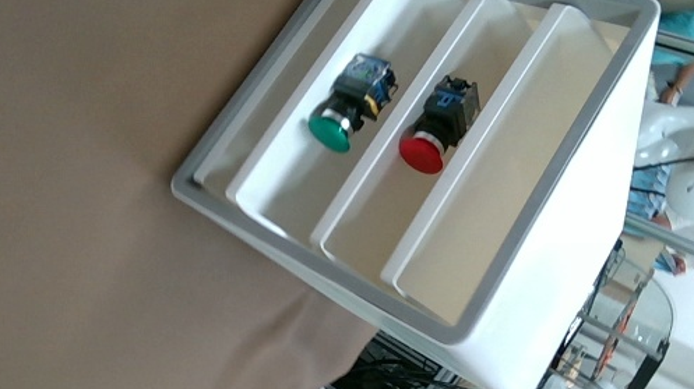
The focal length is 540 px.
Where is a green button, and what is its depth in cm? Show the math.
Location: (328, 133)
Edges: (312, 115), (347, 150)
Apparent span = √((347 - 312)² + (150 - 115)²) = 49 px
Physical span ≈ 3.7 cm
Depth = focal length × physical span / apparent span = 540 × 3.7 / 49 = 40.8 cm
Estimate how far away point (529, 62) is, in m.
0.392
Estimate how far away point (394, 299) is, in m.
0.359
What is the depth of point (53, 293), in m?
0.414
